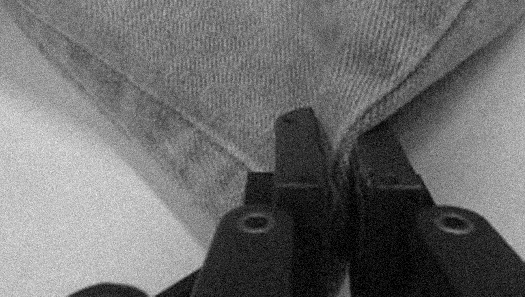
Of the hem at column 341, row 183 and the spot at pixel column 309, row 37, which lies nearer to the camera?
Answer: The hem at column 341, row 183
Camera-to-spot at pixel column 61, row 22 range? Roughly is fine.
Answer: 138 mm
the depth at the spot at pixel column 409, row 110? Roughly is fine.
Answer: 119 mm
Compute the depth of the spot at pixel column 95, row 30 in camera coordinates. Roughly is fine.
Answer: 134 mm
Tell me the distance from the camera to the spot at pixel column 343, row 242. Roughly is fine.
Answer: 88 mm
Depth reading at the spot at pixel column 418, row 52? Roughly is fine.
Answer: 95 mm
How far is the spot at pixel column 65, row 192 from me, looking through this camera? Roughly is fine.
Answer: 141 mm
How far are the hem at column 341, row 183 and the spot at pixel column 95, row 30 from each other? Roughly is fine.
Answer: 87 mm
